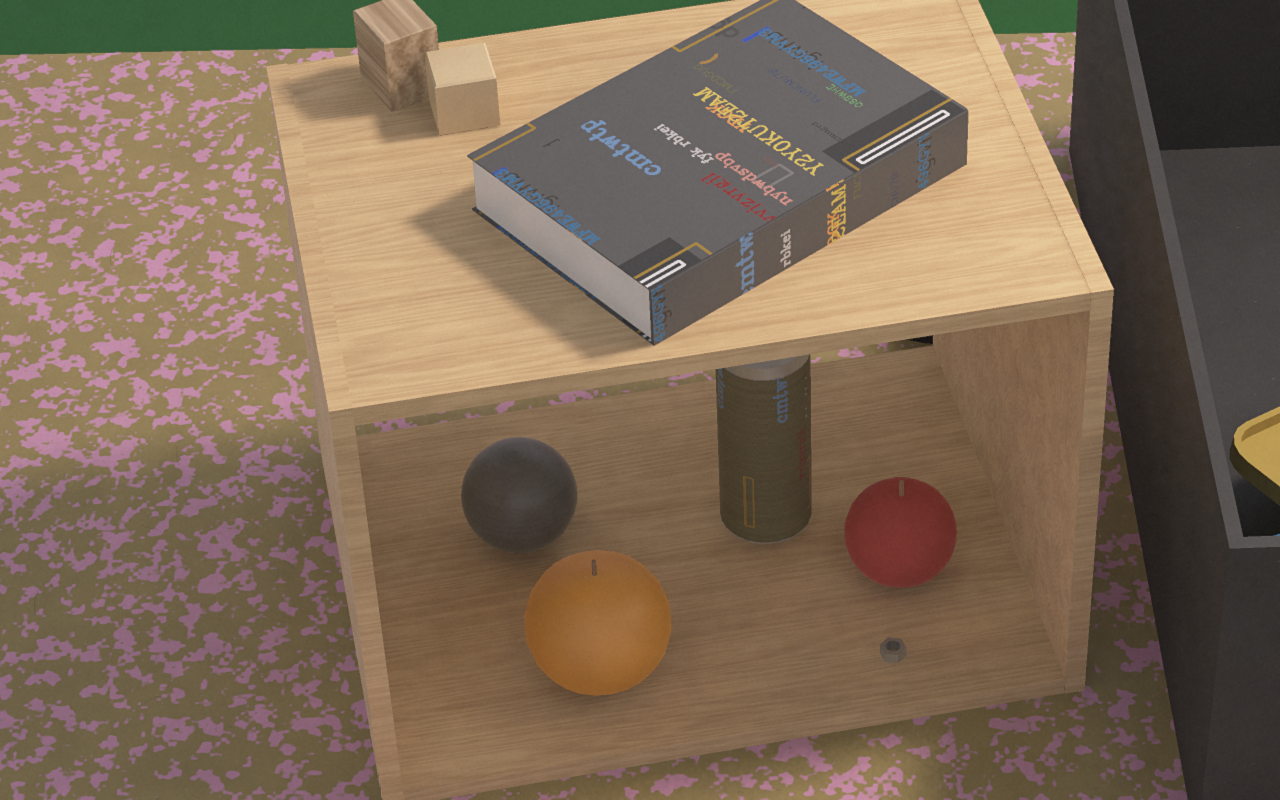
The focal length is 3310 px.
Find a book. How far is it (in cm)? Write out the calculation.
Pixel: (717, 164)
Edges: (541, 261), (889, 60)
Span in the image = √((889 - 541)² + (261 - 60)²) = 402 px
Physical span ≈ 21.6 cm
Depth = focal length · physical span / span in the image = 3310 · 21.6 / 402 = 177.9 cm
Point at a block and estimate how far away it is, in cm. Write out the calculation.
Pixel: (462, 89)
Edges: (456, 47), (469, 130)
Span in the image = √((469 - 456)² + (130 - 47)²) = 84 px
Physical span ≈ 4.4 cm
Depth = focal length · physical span / span in the image = 3310 · 4.4 / 84 = 173.4 cm
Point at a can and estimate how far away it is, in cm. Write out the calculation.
Pixel: (765, 448)
Edges: (718, 451), (810, 448)
Span in the image = √((810 - 718)² + (451 - 448)²) = 92 px
Physical span ≈ 5.2 cm
Depth = focal length · physical span / span in the image = 3310 · 5.2 / 92 = 187.1 cm
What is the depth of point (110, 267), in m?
2.133
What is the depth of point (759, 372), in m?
1.814
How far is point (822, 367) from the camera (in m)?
2.015
